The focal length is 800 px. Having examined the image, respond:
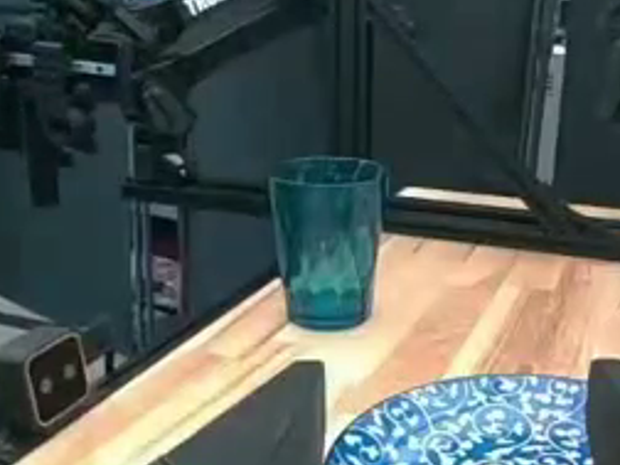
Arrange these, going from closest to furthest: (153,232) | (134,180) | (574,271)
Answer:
1. (574,271)
2. (134,180)
3. (153,232)

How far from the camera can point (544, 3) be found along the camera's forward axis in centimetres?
144.5

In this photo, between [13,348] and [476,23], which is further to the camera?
[476,23]

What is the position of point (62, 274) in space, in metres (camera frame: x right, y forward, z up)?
(-0.716, 2.397, -0.124)

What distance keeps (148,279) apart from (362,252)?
5.095ft

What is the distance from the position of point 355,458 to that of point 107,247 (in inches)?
77.85

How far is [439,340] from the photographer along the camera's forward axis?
0.566 m

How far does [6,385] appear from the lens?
44.3 cm

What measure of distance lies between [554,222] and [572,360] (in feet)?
0.801

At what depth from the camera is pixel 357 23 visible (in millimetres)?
764

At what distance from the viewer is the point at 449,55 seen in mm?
1550

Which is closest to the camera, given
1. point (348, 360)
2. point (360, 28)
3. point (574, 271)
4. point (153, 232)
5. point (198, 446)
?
point (198, 446)

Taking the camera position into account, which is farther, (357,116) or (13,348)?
(357,116)

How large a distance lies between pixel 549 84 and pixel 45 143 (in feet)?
3.514

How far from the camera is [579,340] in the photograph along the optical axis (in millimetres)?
561

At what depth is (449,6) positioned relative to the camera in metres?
1.523

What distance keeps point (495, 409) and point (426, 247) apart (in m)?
0.347

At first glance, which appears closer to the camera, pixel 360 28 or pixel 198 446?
pixel 198 446

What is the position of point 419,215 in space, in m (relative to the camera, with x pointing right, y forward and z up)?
(0.116, 0.831, 0.018)

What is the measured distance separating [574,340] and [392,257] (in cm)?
21.8

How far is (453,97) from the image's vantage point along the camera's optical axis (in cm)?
76.1

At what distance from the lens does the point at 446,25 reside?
5.038 feet

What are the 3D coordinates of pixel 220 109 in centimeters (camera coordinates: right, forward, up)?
(-19.3, 178.7, 27.0)
